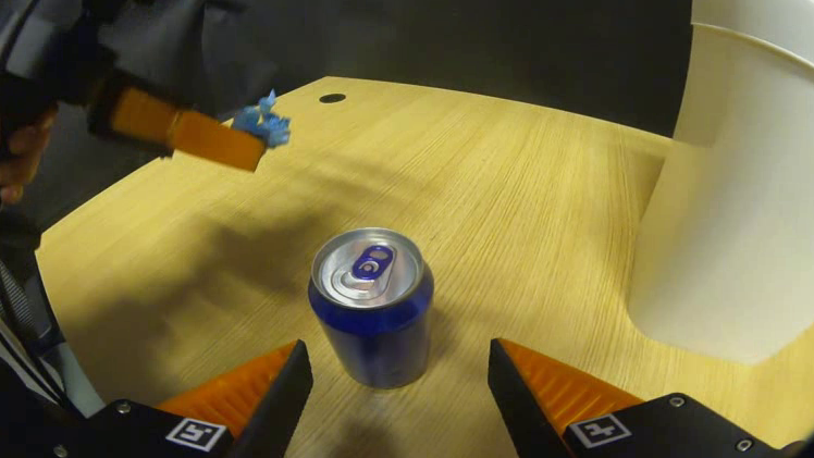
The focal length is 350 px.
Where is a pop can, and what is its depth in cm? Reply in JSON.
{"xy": [372, 306], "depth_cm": 14.1}
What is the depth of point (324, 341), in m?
0.227
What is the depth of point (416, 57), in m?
0.583
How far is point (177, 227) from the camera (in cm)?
33.9
